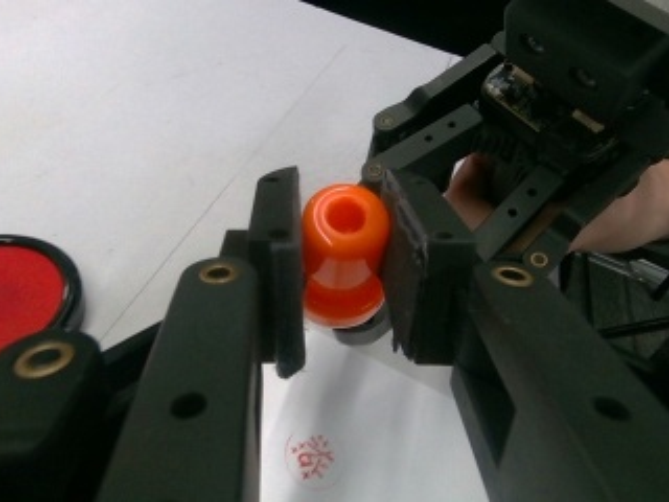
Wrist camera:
(1) Need the farther of the surface at (191, 379) and the surface at (57, 183) from the camera.
Solution: The surface at (57, 183) is farther.
(2) Would you say the surface at (136, 279) or the surface at (103, 379) is farther from the camera?
Solution: It's the surface at (136, 279).
(3) Find the depth of the surface at (617, 327).
Solution: Around 97.1 cm.
(4) Is the surface at (651, 180) out past 9 cm from the camera? Write 1 for yes and 0 for no.
Solution: 1
(5) Find the depth of the surface at (375, 375).
Solution: Close to 20.6 cm.
(6) If I drew a straight line from the surface at (103, 379) to the surface at (191, 379), how long would it be?
Solution: Close to 1.6 cm.
(7) Between the surface at (617, 327) and the surface at (136, 279), how far is it?
Solution: Close to 103.3 cm.
